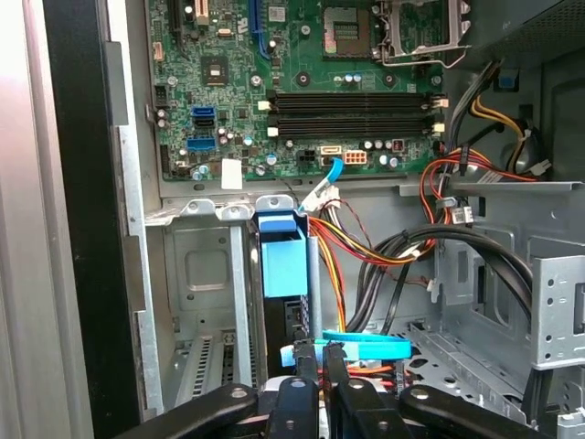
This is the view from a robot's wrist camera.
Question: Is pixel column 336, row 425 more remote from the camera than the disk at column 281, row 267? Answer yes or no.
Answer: No

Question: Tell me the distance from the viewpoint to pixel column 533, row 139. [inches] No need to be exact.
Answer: 13 inches

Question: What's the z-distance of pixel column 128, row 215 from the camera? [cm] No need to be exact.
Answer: 15 centimetres

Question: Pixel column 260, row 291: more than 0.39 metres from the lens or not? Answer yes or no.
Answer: No

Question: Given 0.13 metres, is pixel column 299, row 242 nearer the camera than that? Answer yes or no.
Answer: No

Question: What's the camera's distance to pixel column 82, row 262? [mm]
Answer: 141 millimetres

